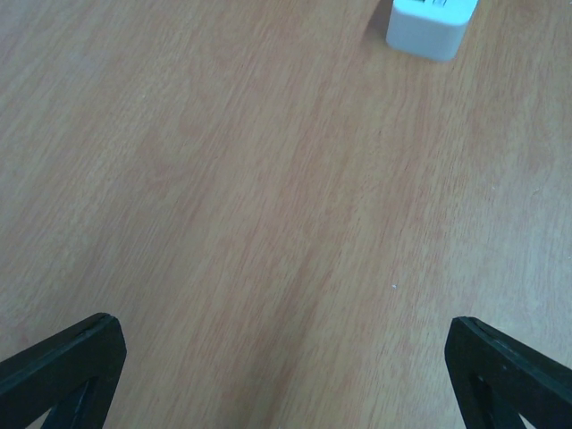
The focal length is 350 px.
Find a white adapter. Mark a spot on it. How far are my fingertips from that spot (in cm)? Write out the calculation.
Where the fingertips would meet: pixel (285, 335), depth: about 9.5 cm
White adapter: pixel (425, 29), depth: about 22.2 cm
Ahead = object depth - fingertip depth = 22.2 - 9.5 = 12.7 cm
Right of the fingertips: about 9.1 cm
Down from the fingertips: about -15.1 cm
Total distance = sqrt(ahead^2 + right^2 + down^2) = sqrt(12.7^2 + 9.1^2 + (-15.1)^2) = 21.7 cm
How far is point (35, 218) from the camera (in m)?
0.242
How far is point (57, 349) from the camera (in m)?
0.071
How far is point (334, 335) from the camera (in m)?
0.190
